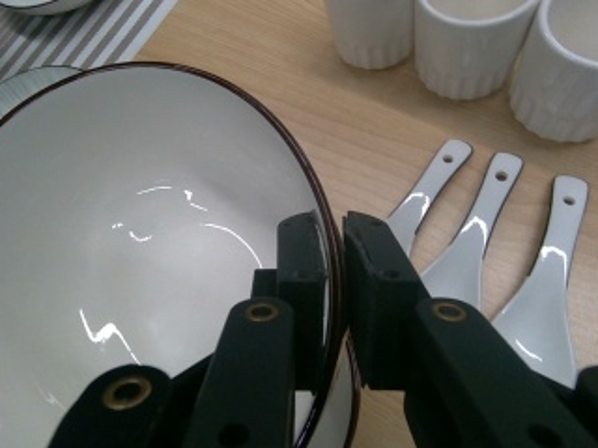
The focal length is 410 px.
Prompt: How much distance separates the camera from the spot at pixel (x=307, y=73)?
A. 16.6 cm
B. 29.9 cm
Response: B

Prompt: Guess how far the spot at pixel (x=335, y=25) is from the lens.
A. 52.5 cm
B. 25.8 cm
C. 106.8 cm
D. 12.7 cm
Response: B

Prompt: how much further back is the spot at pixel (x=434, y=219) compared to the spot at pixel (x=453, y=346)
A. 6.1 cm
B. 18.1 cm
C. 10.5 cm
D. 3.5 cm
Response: B

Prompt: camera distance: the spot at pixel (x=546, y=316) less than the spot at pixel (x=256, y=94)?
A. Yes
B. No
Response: A

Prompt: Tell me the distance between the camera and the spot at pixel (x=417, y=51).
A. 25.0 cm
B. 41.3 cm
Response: A

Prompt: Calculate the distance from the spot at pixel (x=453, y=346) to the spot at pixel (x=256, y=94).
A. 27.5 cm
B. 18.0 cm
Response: A

